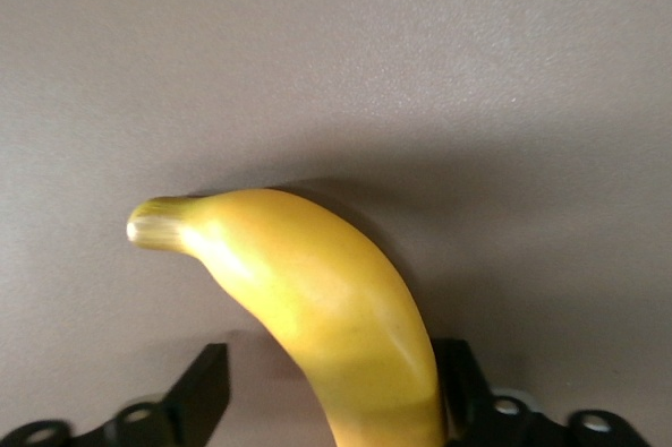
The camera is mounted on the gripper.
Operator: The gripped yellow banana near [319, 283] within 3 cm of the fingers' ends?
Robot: no
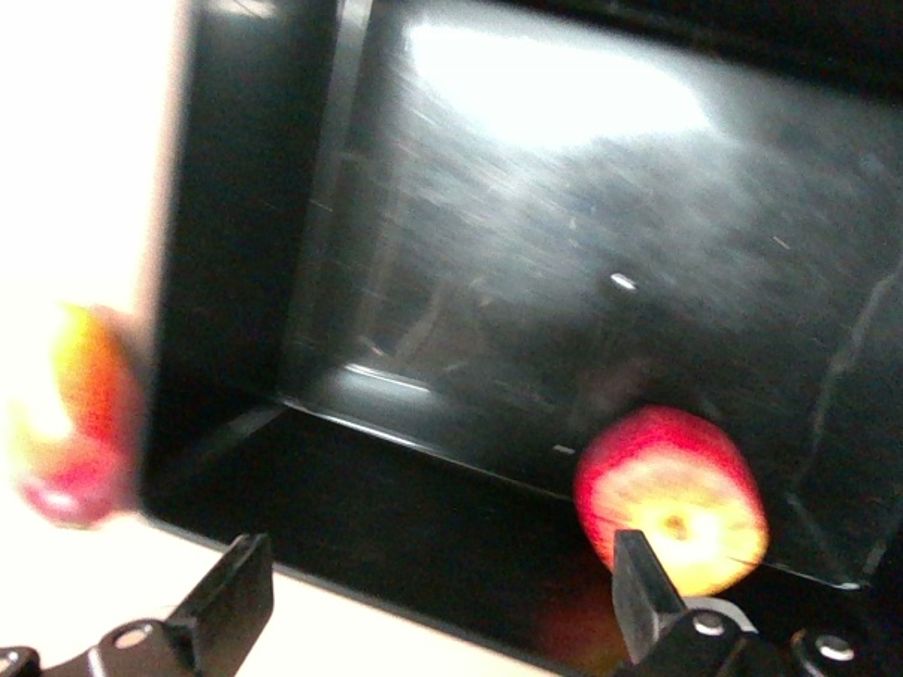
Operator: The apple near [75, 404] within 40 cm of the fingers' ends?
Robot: yes
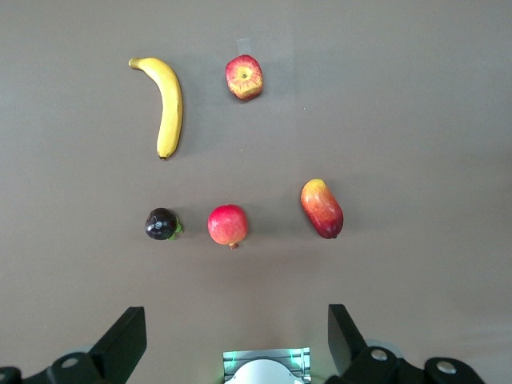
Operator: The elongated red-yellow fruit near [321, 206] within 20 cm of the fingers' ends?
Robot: no
